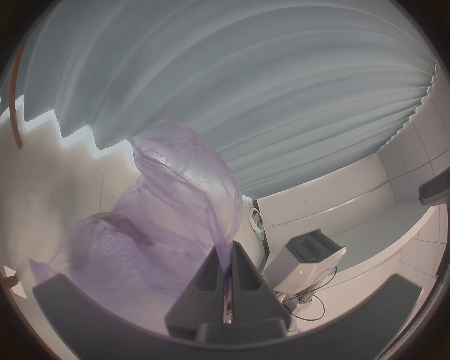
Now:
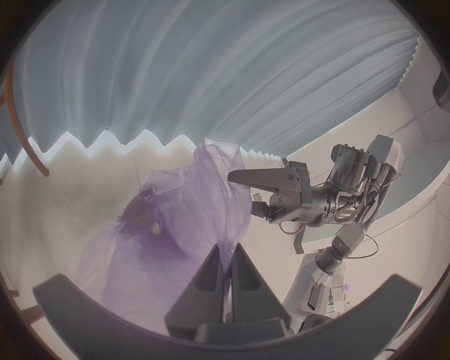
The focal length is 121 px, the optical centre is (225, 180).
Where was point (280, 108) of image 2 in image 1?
[261, 159]
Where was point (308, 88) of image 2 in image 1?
[291, 147]
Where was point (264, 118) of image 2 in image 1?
[244, 164]
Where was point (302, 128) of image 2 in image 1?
[277, 178]
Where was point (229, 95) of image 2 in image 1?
[217, 136]
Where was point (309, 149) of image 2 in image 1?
[279, 197]
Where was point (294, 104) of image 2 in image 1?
[275, 158]
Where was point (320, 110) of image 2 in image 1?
[298, 167]
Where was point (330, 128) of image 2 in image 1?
[303, 182]
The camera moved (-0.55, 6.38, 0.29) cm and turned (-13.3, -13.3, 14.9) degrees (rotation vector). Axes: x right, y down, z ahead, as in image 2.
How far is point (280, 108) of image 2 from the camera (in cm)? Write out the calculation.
Match in image 1: (261, 159)
Lens distortion: too large to triangulate
Depth by eye ≈ 66.2 cm
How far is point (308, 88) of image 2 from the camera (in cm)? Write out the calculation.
Match in image 1: (291, 147)
Lens distortion: too large to triangulate
Depth by eye ≈ 50.6 cm
